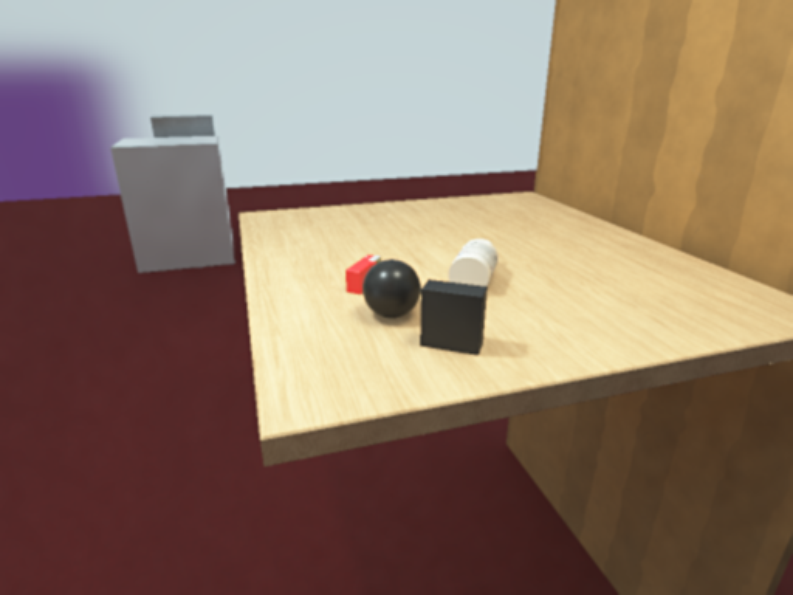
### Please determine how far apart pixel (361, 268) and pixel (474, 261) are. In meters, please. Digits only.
0.140

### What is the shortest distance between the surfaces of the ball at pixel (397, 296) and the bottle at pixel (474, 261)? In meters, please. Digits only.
0.063

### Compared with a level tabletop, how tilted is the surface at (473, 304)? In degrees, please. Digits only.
90

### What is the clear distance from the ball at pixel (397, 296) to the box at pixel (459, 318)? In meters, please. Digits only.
0.028

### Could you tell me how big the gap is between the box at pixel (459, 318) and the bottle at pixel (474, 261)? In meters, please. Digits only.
0.118

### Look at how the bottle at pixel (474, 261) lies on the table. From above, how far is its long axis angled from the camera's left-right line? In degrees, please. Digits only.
71

